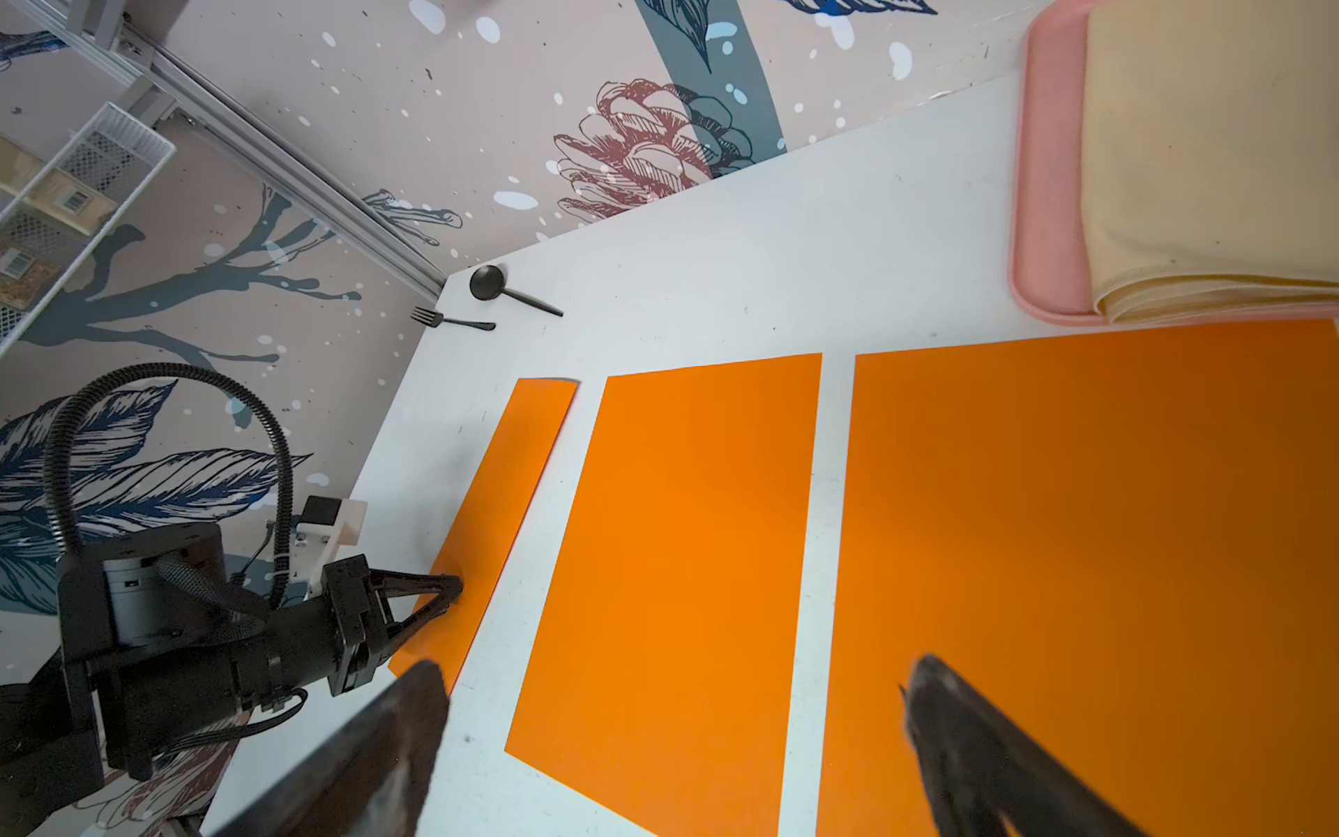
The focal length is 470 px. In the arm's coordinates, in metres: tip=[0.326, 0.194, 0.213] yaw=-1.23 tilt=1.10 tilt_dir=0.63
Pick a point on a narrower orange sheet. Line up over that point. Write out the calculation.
Narrower orange sheet: at (653, 710)
Where the gripper would land: (866, 714)
Gap right in the picture ≈ -0.132 m
Gap up in the picture ≈ 0.002 m
Picture right, in the arm's axes = (cos(yaw), sin(yaw)) = (cos(-1.23), sin(-1.23)) = (0.334, -0.942)
Picture up, in the arm's axes = (-sin(yaw), cos(yaw)) = (0.942, 0.334)
Move = gap right × picture right + gap up × picture up = -0.132 × (0.334, -0.942) + 0.002 × (0.942, 0.334) = (-0.042, 0.125) m
Target = tip + move = (0.326, 0.194) + (-0.042, 0.125) = (0.284, 0.319) m
Length of the move = √((-0.042)² + 0.125²) = 0.132 m
Already lined up (within 0.02 m)? 0.132 ≥ 0.02, so no
